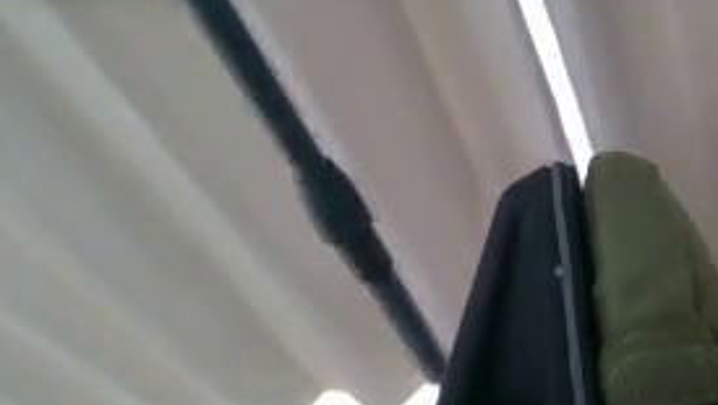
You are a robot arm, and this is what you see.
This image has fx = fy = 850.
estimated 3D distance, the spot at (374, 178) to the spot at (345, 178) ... 0.39 m.
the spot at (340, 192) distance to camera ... 0.48 m.
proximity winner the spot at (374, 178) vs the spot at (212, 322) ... The spot at (374, 178).
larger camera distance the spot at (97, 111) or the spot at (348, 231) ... The spot at (97, 111).
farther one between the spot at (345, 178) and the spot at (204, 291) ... The spot at (204, 291).
